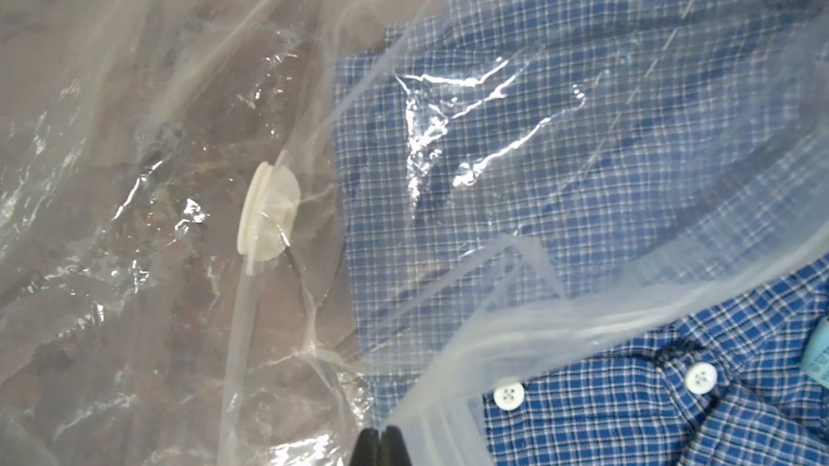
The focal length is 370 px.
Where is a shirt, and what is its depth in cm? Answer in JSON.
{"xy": [547, 115], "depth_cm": 17.1}
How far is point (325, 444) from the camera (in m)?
0.186
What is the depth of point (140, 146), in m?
0.199
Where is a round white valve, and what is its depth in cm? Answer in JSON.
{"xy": [273, 198], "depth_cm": 19.0}
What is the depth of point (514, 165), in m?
0.172
